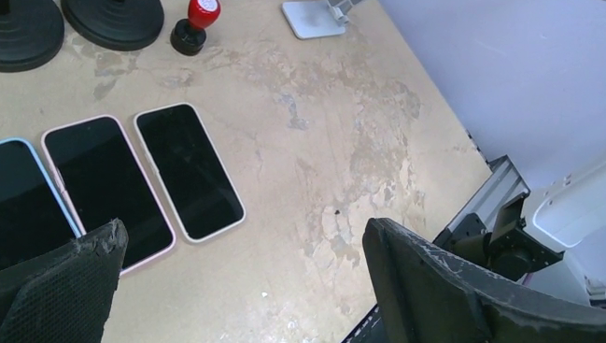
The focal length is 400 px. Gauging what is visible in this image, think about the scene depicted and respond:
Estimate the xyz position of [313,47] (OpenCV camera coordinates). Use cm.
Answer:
(1.5, -19.2, 61.7)

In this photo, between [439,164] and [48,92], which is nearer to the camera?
[48,92]

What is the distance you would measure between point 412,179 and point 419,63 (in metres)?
0.270

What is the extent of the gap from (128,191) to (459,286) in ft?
1.142

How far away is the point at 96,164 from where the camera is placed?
1.198 feet

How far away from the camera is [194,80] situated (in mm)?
475

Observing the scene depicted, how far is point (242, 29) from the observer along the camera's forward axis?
1.801ft

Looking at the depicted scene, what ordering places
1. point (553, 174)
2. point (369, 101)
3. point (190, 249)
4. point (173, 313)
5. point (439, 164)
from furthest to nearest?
point (553, 174), point (439, 164), point (369, 101), point (190, 249), point (173, 313)

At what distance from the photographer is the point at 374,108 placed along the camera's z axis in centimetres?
64.5

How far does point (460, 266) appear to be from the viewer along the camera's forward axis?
10.1 cm

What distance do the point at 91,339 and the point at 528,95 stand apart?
781 millimetres

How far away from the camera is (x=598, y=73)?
0.644 metres

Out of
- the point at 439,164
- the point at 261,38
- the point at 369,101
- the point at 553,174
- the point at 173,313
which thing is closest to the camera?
the point at 173,313

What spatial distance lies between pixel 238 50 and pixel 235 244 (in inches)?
10.26

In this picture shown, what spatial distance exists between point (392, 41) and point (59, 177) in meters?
0.608

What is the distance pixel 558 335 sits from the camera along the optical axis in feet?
0.196

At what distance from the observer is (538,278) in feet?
2.318

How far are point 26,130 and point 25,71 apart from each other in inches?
2.51

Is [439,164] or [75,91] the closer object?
[75,91]

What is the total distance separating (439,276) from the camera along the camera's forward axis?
0.100 meters

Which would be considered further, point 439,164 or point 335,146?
point 439,164

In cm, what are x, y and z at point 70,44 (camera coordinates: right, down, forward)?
(-24.7, -13.5, 40.3)

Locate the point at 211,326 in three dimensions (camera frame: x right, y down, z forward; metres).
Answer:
(-0.089, 0.150, 0.386)
